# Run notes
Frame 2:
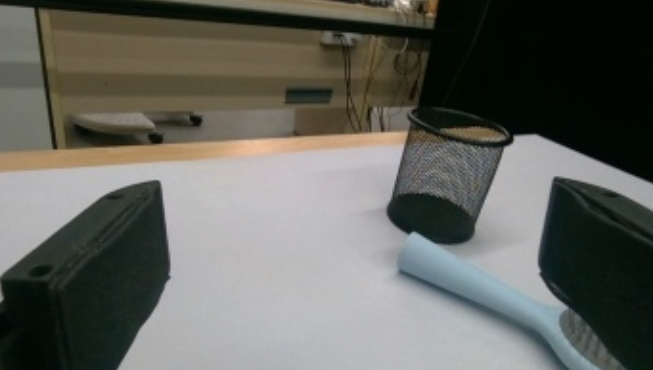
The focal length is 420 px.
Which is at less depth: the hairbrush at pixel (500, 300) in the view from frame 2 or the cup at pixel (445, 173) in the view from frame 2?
hairbrush
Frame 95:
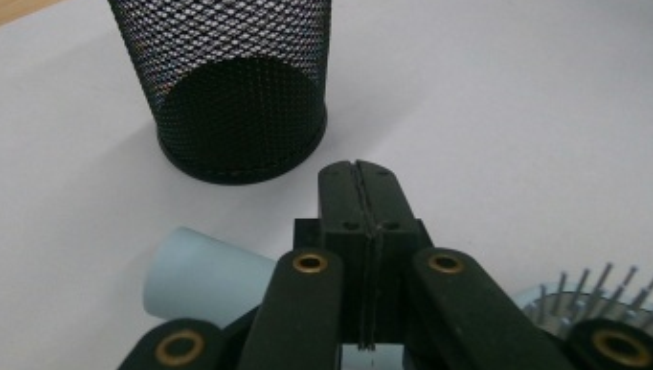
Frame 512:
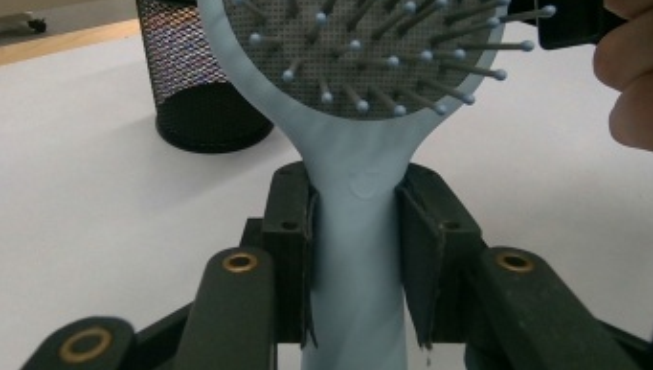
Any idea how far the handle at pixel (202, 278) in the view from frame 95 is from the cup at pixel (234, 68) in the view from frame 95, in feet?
0.2
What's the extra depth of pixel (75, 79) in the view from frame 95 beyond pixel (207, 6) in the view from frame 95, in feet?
0.3
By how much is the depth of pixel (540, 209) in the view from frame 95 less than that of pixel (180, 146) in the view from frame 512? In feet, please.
0.3
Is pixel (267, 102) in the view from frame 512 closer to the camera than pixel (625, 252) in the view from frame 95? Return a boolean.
true
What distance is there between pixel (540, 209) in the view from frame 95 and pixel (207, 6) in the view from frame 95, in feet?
0.5
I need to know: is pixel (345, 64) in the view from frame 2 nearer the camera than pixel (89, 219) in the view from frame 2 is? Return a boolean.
false
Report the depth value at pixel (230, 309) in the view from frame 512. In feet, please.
0.2
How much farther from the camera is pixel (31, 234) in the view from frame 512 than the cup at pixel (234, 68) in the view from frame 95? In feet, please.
0.2
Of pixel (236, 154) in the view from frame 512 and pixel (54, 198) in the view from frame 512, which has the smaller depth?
pixel (54, 198) in the view from frame 512
